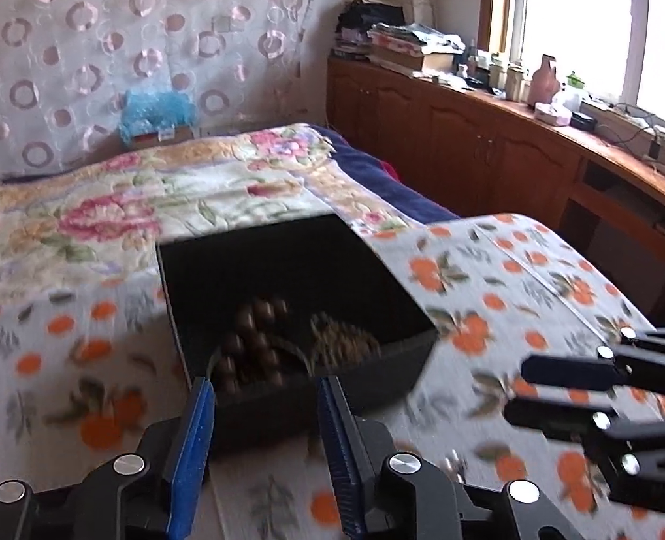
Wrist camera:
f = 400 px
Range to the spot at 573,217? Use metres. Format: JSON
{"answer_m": 1.23}
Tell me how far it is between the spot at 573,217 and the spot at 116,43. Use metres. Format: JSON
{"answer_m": 2.05}
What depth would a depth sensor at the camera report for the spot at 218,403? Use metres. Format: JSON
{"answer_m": 0.15}
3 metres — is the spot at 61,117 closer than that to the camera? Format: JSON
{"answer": true}
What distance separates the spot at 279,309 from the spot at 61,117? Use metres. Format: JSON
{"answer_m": 1.92}
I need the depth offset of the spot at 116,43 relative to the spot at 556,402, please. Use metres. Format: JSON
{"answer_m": 1.32}
